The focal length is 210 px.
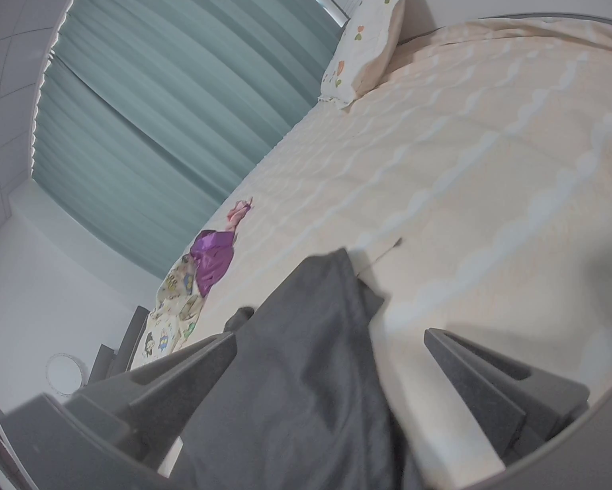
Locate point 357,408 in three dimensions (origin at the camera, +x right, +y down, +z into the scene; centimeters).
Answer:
(2.7, 9.2, 9.7)

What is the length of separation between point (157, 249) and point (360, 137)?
259.0 cm

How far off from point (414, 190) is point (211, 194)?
1.840 m

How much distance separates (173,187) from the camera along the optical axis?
1.644 metres

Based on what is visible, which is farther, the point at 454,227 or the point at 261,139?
the point at 261,139

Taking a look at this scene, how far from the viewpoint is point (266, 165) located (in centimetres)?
85.9

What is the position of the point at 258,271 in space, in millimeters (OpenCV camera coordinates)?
(-72, 40, 310)

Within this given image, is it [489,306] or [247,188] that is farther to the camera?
[247,188]

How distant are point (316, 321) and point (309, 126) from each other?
71.2 centimetres

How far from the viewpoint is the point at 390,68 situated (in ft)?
1.313

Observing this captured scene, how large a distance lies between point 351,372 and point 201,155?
5.908 ft

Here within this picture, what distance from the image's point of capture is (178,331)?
1.452 feet

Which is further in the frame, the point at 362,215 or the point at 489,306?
the point at 362,215

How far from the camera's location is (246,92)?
119.0 centimetres

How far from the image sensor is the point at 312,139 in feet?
1.745

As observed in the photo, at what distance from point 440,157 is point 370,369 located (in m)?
0.183

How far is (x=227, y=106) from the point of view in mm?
1247

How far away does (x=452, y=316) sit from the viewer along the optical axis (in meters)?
0.094

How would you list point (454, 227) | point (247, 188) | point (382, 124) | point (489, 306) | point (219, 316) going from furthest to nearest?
point (247, 188), point (219, 316), point (382, 124), point (454, 227), point (489, 306)

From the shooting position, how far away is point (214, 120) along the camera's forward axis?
130.9 cm

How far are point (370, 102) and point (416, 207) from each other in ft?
1.135

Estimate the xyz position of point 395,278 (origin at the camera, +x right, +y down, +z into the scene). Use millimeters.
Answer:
(62, 24, 136)

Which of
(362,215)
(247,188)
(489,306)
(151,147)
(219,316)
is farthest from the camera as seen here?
(151,147)
